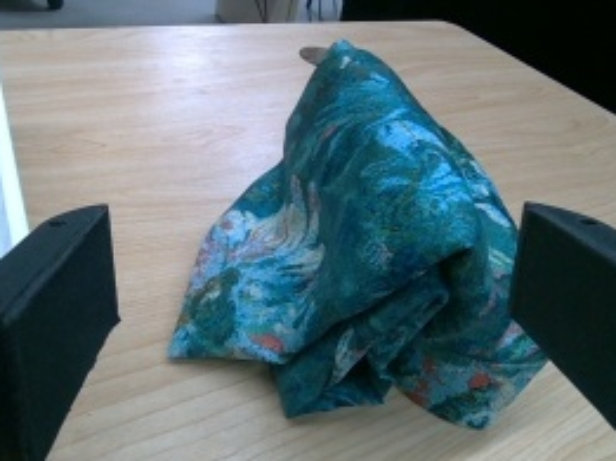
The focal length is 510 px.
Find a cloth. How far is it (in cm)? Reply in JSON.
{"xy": [371, 249], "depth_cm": 15.9}
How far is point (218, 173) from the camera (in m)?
0.317
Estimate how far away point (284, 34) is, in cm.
51.9
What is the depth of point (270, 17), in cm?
165.0
